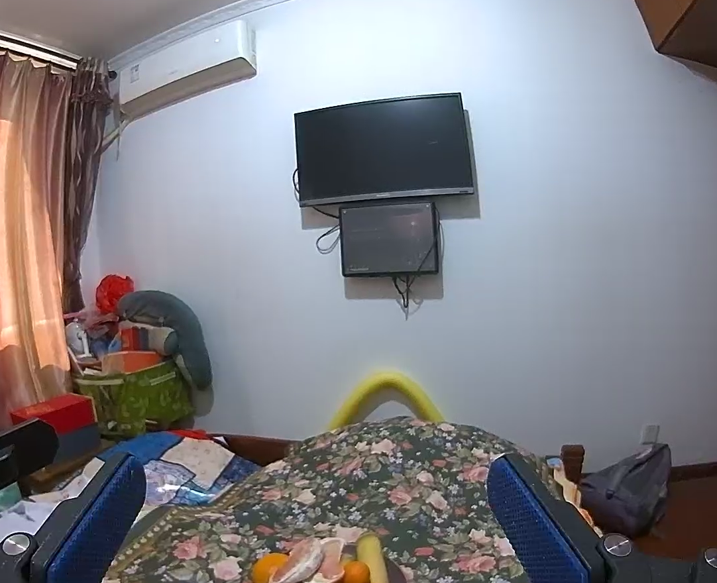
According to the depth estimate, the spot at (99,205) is 6.8 ft from the camera.
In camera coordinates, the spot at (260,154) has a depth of 6.0 ft.
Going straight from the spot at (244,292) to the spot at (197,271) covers 0.9 ft.
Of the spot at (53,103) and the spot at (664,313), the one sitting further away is the spot at (53,103).
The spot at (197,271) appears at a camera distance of 6.3 ft.
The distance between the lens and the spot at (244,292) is 6.1 ft.
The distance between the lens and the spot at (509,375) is 5.3 ft.
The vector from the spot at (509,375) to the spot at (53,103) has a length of 9.0 ft.
